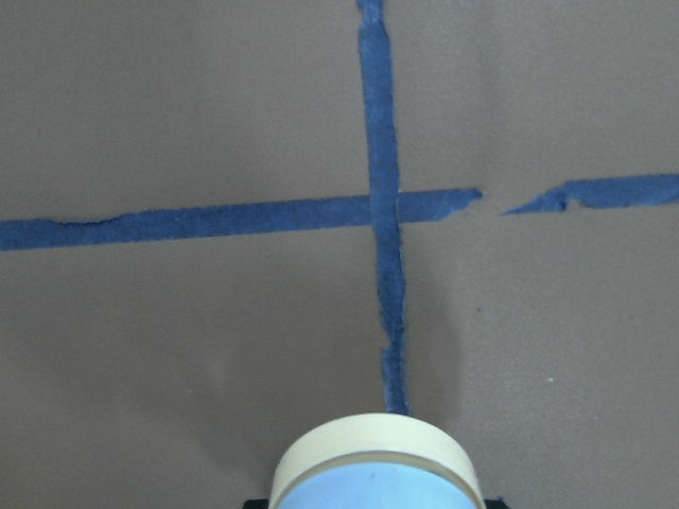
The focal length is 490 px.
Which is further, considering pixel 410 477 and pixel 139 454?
pixel 139 454

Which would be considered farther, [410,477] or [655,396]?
[655,396]

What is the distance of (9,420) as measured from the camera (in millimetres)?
170

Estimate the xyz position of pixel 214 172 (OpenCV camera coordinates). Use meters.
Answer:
(-0.041, -0.028, 0.161)

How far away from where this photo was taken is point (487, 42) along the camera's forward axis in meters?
0.16

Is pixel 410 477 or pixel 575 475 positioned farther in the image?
pixel 575 475

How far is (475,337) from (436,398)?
25mm

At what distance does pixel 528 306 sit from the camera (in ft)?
0.55

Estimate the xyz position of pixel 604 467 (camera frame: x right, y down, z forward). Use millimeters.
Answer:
(93, 74, 172)

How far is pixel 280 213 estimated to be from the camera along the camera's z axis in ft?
0.53

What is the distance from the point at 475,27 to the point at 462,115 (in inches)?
1.08

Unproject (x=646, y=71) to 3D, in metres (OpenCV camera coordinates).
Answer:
(0.098, -0.060, 0.158)

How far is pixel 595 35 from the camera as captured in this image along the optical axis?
0.16 meters

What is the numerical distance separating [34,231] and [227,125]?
0.241 feet

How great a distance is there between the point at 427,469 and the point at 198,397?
8.8 centimetres

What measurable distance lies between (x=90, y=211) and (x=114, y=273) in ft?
0.07

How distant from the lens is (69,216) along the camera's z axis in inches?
6.39

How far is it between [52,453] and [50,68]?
13.0cm

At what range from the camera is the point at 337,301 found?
0.17 metres

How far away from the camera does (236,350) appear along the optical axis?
16.8 cm

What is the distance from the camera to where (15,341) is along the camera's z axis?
6.58 inches
